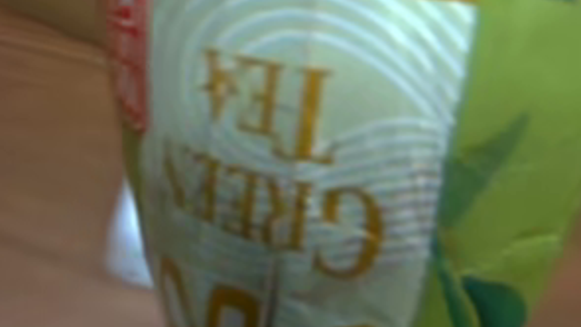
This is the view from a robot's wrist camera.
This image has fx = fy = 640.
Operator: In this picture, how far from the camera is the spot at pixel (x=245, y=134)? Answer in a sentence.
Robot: From the look of it, the spot at pixel (x=245, y=134) is 62 mm from the camera.
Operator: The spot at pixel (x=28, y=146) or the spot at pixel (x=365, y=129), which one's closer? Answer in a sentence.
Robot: The nearer to the camera, of the spot at pixel (x=365, y=129) and the spot at pixel (x=28, y=146), is the spot at pixel (x=365, y=129).
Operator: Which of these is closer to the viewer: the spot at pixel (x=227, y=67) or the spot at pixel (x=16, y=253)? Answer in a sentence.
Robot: From the camera's viewpoint, the closer of the spot at pixel (x=227, y=67) and the spot at pixel (x=16, y=253) is the spot at pixel (x=227, y=67).
